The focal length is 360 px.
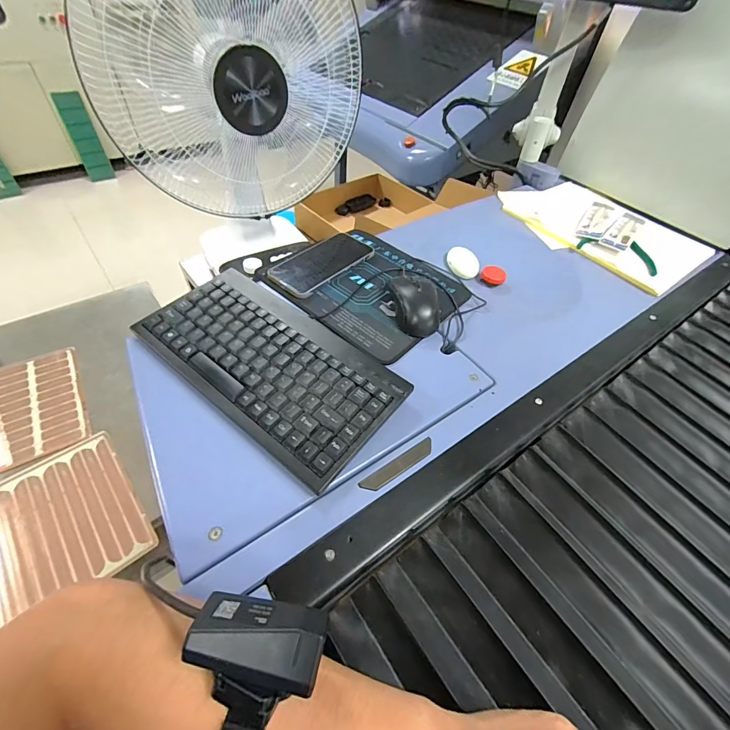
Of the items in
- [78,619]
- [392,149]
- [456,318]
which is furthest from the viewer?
[392,149]

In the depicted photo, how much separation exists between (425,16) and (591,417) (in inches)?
91.85

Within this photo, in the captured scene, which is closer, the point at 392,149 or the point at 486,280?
the point at 486,280

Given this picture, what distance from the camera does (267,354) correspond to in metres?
0.396

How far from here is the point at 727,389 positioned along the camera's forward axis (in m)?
0.459

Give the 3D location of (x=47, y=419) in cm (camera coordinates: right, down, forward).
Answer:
(-58.2, 9.9, 66.5)

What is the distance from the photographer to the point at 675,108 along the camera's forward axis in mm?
671

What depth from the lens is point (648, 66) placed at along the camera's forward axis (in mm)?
670

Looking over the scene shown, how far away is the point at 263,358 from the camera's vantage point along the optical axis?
1.289 ft

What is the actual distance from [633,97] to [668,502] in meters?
0.771

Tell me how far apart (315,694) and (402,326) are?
1.194 ft

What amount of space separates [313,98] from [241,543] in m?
0.826

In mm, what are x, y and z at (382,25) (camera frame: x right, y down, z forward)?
(93, -1816, 1940)

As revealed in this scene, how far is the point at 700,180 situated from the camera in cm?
67.9

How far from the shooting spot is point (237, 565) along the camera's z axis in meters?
0.282

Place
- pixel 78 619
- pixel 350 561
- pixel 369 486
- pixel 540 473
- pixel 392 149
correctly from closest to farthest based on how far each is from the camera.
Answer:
1. pixel 78 619
2. pixel 350 561
3. pixel 369 486
4. pixel 540 473
5. pixel 392 149

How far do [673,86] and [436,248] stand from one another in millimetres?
536

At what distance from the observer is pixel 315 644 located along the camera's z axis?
184mm

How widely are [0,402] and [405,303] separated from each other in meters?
0.770

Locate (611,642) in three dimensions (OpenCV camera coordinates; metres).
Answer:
(0.194, 0.219, 0.285)

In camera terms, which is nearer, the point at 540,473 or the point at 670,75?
the point at 540,473

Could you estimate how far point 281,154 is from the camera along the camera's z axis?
2.725ft

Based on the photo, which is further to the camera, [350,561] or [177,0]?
[177,0]
